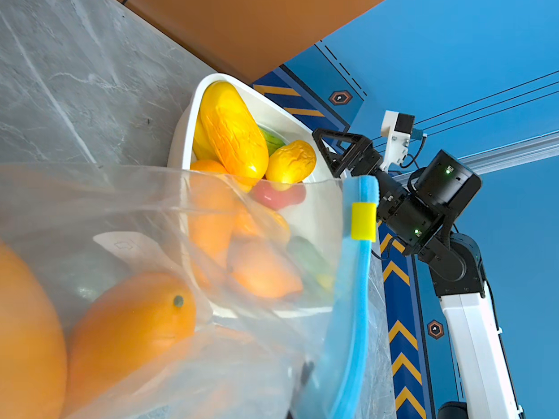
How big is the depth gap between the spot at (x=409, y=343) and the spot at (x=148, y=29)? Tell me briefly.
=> Just about 16.3 in.
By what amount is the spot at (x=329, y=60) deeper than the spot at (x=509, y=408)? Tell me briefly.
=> 6.3 in more distance.
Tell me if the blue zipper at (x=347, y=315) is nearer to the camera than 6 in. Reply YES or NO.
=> YES
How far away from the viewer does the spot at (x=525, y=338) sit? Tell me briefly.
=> Close to 25.7 in.
